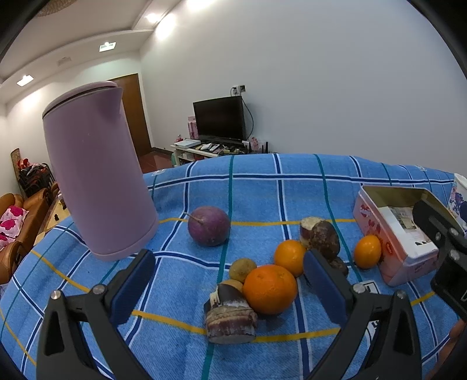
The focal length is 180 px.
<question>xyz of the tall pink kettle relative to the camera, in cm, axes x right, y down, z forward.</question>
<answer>[-15.3, -2.2, 16.6]</answer>
